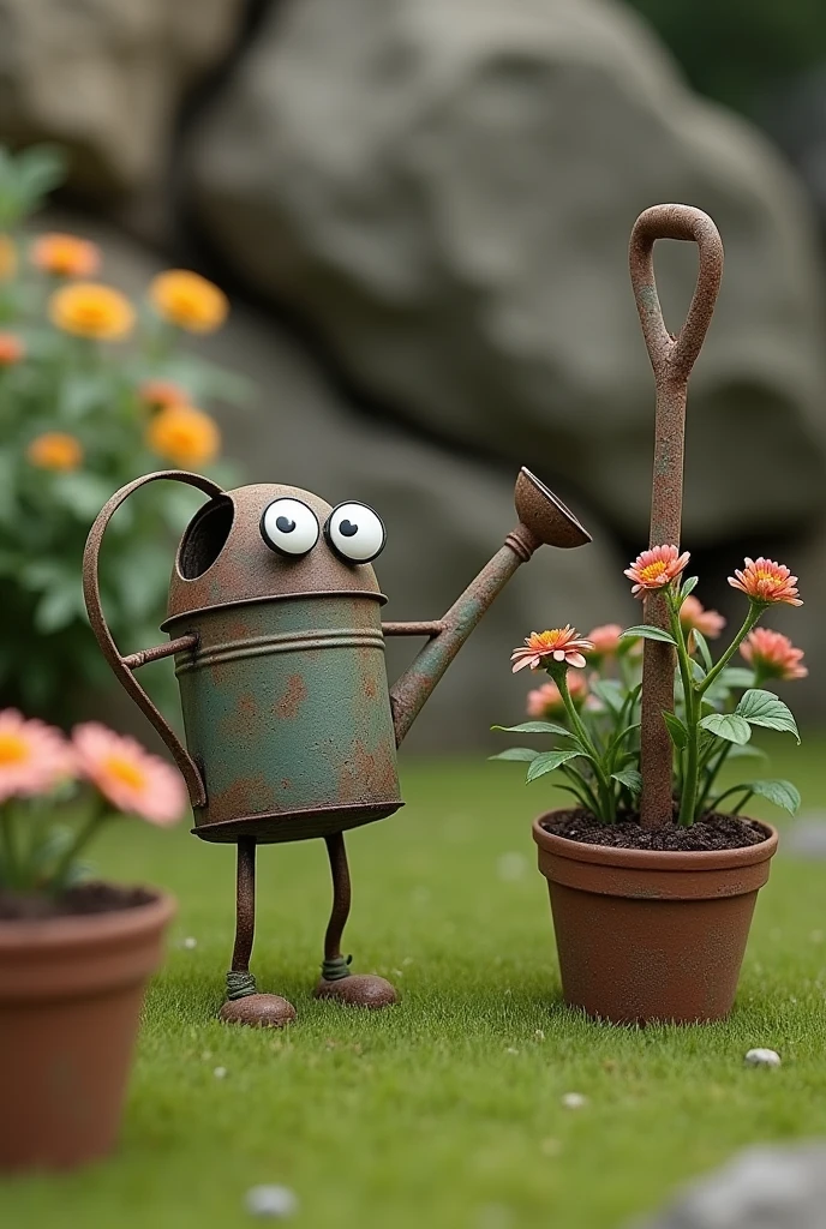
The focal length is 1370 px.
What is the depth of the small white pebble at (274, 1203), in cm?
144.9
